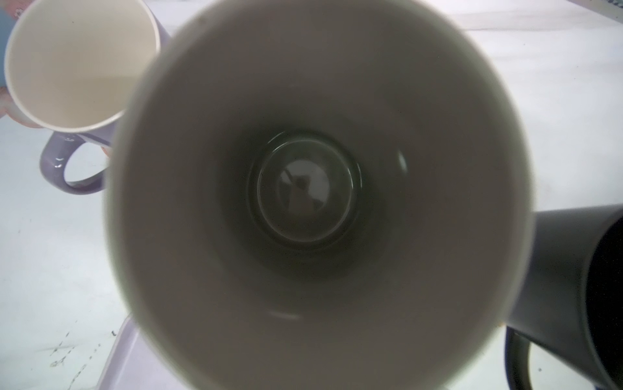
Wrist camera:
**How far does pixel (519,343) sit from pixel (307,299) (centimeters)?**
17.0 cm

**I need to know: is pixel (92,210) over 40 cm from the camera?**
nope

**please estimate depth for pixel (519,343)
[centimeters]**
14.8 cm

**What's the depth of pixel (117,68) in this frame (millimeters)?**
173 mm

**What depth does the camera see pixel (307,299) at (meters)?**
0.081 m

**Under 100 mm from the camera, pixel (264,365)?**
yep

